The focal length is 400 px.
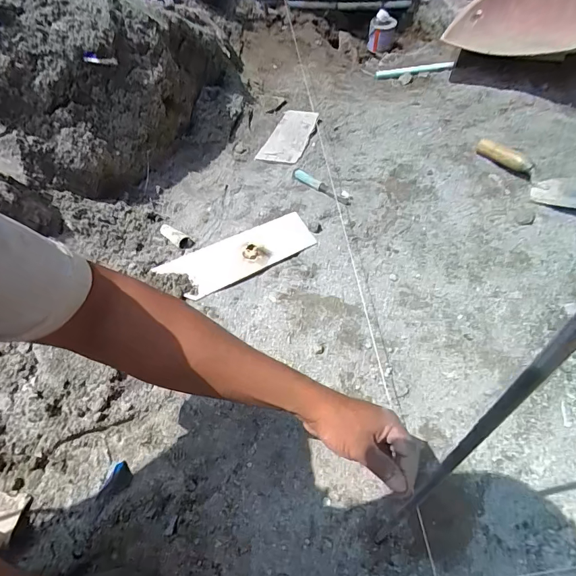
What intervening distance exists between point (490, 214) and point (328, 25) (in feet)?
4.34

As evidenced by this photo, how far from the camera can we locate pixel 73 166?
76.4 centimetres

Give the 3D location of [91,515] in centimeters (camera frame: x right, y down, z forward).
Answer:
(-24.0, 27.8, 48.3)

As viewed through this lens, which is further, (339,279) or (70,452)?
(339,279)

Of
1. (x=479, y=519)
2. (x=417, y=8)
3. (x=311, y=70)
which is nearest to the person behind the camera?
(x=479, y=519)

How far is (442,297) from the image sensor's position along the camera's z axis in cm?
70.5

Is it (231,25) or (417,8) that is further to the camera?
(417,8)

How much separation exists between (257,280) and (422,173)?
48.3 centimetres

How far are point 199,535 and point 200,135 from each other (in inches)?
34.12

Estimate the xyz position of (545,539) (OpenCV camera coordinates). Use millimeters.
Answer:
(305, 298, 469)

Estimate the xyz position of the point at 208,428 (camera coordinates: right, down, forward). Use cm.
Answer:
(-11.2, 19.6, 55.3)

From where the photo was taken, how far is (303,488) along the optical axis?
51.2cm

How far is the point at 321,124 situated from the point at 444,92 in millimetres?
437

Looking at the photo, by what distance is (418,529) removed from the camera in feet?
1.55

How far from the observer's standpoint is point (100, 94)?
79.4 cm

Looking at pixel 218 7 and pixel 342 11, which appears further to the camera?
pixel 342 11

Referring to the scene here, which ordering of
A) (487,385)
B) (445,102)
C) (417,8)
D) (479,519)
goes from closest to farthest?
(479,519) → (487,385) → (445,102) → (417,8)

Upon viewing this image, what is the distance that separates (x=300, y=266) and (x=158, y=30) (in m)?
0.60

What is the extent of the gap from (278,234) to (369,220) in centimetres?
20.4

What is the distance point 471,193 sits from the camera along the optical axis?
87.3 centimetres

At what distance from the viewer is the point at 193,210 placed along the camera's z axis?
88.6cm

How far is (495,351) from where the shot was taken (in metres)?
0.63

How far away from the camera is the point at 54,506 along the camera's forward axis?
1.589ft
